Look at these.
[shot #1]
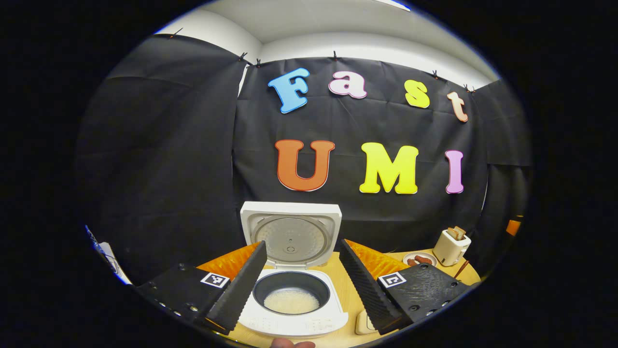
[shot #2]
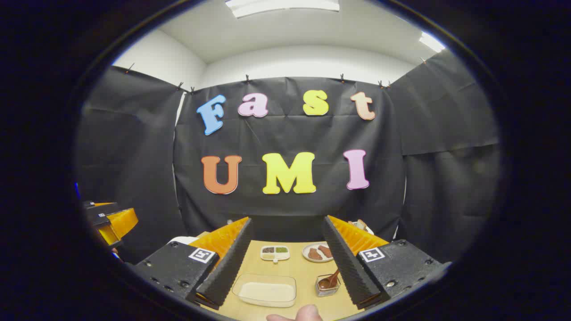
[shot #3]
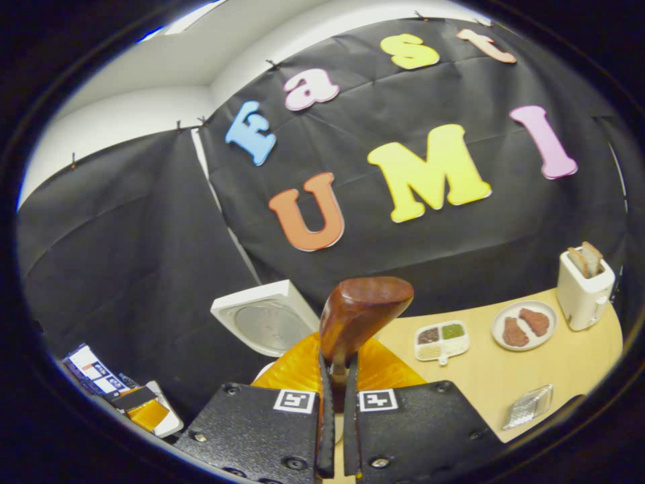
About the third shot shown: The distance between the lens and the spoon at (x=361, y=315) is 0.07 m.
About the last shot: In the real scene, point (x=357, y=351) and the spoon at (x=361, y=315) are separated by 0.05 m, point to point.
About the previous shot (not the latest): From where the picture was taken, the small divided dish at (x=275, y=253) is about 0.67 m away.
